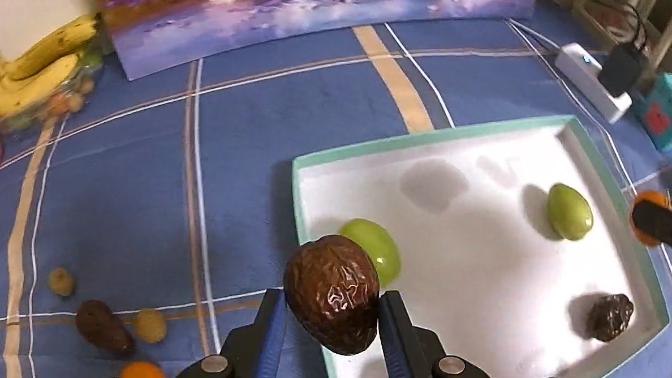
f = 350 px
[request] Suppose a camera move to centre the smaller green fruit at (569, 208) is too small. Which side of centre will the smaller green fruit at (569, 208) still be on, right or left?
[reply] Right.
[request] Would tapping the smaller green fruit at (569, 208) from the right move it closer to the middle of the image?
[reply] Yes.
[request] With view-space z negative in front of the camera, would the smaller green fruit at (569, 208) or the brown wrinkled fruit at (330, 282) have a z of smaller magnitude? Answer the brown wrinkled fruit at (330, 282) or the smaller green fruit at (569, 208).
[reply] The brown wrinkled fruit.
[request] To centre the blue cloth at (157, 193) in the shot, which way should the camera pan, left or right?
[reply] Left.
